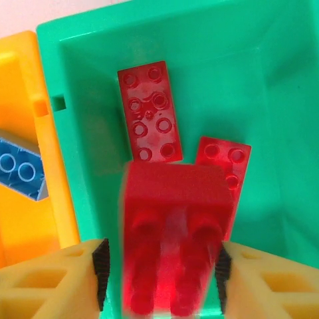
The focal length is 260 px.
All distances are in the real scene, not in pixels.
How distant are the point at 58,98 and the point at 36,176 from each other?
0.268ft

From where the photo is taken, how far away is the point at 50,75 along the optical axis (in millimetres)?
115

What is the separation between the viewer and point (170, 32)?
0.120m

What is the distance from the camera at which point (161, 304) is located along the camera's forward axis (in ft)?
0.297

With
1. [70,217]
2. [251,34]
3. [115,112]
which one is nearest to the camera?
[70,217]

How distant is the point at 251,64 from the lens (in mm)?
171

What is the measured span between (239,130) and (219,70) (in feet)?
0.140

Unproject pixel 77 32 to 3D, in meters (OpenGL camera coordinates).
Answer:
(-0.035, 0.055, -0.111)

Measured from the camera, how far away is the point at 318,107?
0.108 m

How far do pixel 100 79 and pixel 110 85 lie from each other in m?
0.018

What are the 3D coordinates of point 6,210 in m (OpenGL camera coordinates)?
(-0.123, -0.042, -0.209)

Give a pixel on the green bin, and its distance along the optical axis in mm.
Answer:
(293, 79), 127 mm

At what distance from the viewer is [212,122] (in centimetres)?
18.0

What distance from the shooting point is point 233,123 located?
0.178 m

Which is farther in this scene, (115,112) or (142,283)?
(115,112)

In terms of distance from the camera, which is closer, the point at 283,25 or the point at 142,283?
the point at 142,283

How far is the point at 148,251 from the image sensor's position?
81 mm

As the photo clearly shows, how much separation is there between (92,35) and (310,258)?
160 mm
